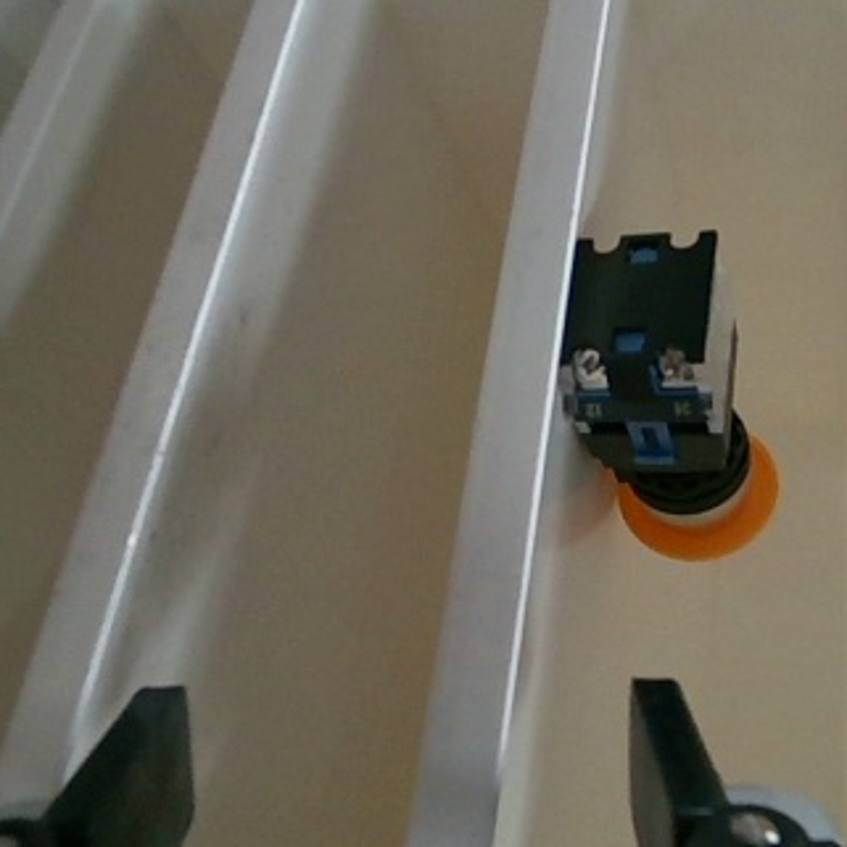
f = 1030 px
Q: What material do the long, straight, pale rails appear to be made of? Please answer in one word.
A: Metal
Q: Could you tell me the side and height adjustment to line the gripper up with the button seen at [690, 463] (inches)?
A: 2.0 inches right and 1.4 inches up.
Q: What's the distance between the gripper's fingertips and the spot seen at [827, 170] (inches)?
A: The spot seen at [827, 170] is 6.4 inches away.
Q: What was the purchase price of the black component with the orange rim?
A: The photo cannot show its price.
Q: Quick check: fingertips to the button seen at [690, 463], along the approach axis, how far (inches)?
A: 1.3 inches in the pointing direction.
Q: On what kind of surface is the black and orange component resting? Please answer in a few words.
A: A plain beige surface between raised dividers
